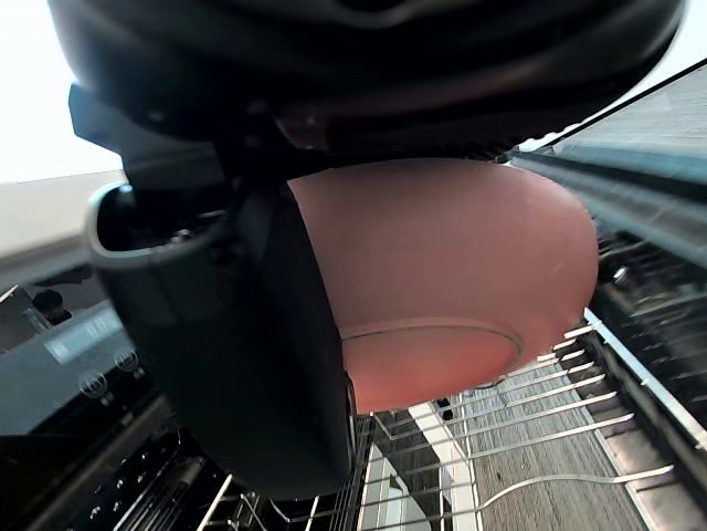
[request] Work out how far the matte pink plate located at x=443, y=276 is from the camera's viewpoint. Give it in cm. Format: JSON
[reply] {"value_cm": 9.0}
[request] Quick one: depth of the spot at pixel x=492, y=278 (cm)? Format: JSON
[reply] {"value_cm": 9.3}
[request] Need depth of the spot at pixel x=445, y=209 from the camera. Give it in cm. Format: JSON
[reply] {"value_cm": 8.7}
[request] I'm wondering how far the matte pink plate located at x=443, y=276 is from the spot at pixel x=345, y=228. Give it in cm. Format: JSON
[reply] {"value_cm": 2.9}
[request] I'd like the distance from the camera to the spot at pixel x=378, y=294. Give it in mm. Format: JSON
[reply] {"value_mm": 88}
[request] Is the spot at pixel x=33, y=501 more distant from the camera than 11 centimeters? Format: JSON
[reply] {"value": true}
